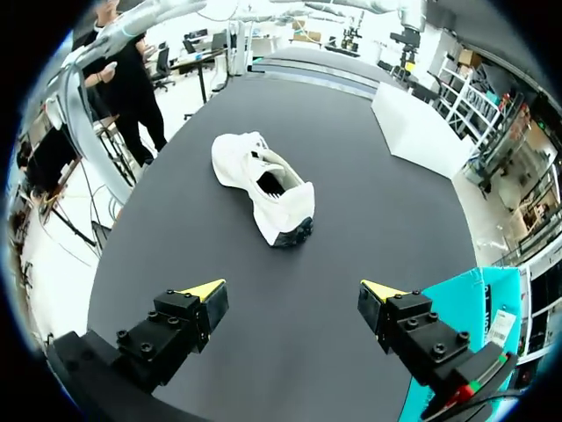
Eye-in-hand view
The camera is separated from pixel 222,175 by 35.0 cm.
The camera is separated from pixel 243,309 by 25.1 cm.
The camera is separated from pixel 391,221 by 37.2 cm.
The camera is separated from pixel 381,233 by 35.2 cm.
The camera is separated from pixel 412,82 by 207.8 cm.
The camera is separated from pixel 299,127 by 50.8 cm.
